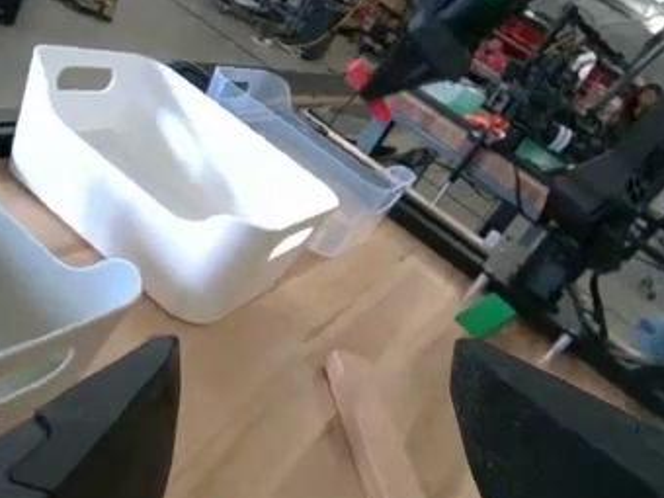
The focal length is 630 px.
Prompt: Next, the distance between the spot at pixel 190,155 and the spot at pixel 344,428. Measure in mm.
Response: ~242 mm

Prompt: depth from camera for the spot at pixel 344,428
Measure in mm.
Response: ~375 mm

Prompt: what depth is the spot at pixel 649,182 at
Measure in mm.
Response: ~671 mm

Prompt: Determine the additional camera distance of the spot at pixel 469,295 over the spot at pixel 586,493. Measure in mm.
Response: ~619 mm

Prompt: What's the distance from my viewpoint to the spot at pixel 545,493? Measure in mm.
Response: ~82 mm

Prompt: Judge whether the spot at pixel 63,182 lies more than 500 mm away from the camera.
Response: no

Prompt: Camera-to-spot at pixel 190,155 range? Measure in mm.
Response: ~487 mm

